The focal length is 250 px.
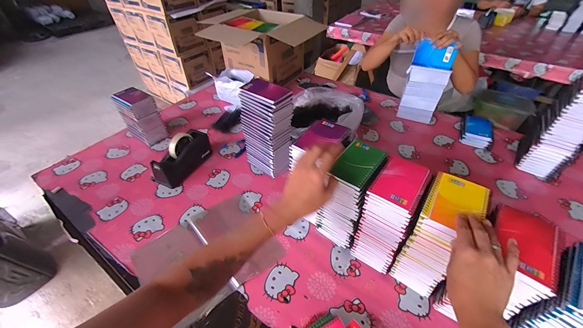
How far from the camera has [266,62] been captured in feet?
3.684

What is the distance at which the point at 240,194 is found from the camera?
79.9 centimetres

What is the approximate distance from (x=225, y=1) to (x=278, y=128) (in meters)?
2.281

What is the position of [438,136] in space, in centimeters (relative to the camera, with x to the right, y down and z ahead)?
(59.3, -11.1, 101.1)

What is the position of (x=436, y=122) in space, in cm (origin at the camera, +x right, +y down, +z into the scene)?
(62.7, -18.0, 108.6)

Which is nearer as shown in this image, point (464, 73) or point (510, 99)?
point (464, 73)

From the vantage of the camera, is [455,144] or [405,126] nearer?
[455,144]

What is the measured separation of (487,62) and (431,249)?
1819 mm

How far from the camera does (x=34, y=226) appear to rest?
73.39 inches

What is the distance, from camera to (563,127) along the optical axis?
0.739 metres

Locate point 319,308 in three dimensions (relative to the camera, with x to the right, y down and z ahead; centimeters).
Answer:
(6.2, 31.9, 55.6)

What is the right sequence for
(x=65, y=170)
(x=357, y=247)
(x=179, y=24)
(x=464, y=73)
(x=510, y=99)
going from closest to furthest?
(x=357, y=247) → (x=65, y=170) → (x=464, y=73) → (x=510, y=99) → (x=179, y=24)

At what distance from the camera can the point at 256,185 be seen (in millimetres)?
821

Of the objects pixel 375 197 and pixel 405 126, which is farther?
pixel 405 126

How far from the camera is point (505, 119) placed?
193.0 centimetres

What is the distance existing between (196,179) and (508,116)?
2284 millimetres

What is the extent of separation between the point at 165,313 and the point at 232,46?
1.198 metres

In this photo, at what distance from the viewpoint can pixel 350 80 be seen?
101.68 inches

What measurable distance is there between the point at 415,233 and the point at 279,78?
3.213 feet

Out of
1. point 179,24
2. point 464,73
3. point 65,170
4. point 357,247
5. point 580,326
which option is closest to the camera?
point 580,326

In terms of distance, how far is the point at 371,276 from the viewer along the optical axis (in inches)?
23.80

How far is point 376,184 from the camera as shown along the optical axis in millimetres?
500

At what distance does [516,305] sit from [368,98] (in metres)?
0.988
